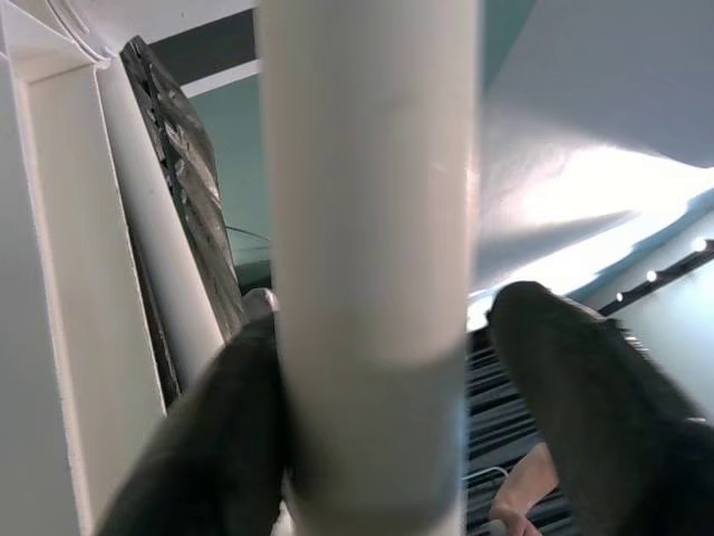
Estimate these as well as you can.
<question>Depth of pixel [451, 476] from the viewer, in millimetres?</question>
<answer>78</answer>
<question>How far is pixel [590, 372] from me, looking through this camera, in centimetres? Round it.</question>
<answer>7</answer>
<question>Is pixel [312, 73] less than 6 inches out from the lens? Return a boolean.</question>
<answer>true</answer>
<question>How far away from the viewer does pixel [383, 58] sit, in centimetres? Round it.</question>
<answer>6</answer>
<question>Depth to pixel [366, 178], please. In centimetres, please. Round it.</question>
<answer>6</answer>
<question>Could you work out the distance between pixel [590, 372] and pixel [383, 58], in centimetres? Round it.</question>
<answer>6</answer>
